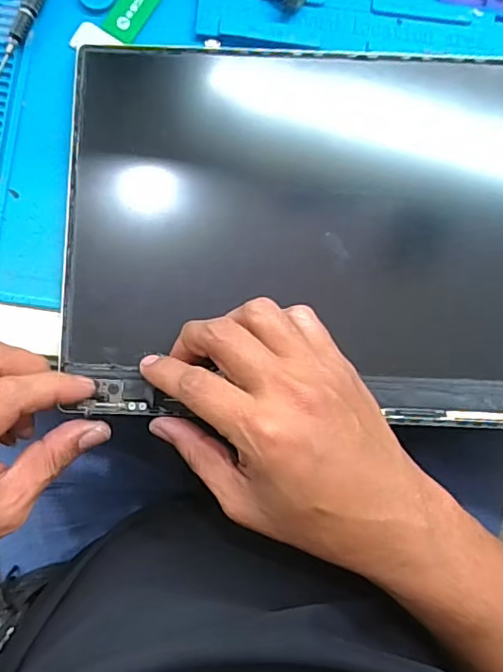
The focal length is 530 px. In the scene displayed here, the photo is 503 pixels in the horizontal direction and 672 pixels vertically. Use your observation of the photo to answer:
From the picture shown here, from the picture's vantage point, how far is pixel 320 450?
0.25 m

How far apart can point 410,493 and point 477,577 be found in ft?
0.17

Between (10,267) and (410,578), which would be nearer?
(410,578)

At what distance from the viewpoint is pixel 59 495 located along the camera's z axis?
463 millimetres

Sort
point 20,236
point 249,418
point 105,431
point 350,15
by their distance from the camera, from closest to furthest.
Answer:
point 249,418, point 105,431, point 20,236, point 350,15

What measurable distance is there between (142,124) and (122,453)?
2.084 ft

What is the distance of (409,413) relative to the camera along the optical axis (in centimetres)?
33.3

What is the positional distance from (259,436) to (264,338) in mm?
53

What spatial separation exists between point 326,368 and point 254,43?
0.721 feet

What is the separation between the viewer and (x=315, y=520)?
0.25 m

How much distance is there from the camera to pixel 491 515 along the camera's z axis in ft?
1.86

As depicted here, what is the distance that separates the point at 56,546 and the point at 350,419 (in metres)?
0.32

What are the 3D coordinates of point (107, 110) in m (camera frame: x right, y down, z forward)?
(-0.241, -0.371, 0.861)

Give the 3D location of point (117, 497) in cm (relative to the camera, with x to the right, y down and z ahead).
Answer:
(-12.7, 15.2, 48.5)

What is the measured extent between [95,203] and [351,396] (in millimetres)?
841

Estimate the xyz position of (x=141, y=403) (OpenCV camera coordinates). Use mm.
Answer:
(-66, 40, 309)

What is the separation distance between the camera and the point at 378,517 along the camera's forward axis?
0.25 m

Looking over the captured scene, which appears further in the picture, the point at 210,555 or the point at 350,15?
the point at 350,15

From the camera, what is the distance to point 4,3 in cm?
33.0

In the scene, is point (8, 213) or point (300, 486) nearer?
point (300, 486)

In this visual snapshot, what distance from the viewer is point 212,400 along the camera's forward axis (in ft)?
0.84

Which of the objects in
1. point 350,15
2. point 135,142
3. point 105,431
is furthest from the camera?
point 135,142

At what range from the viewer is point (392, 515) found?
256 millimetres
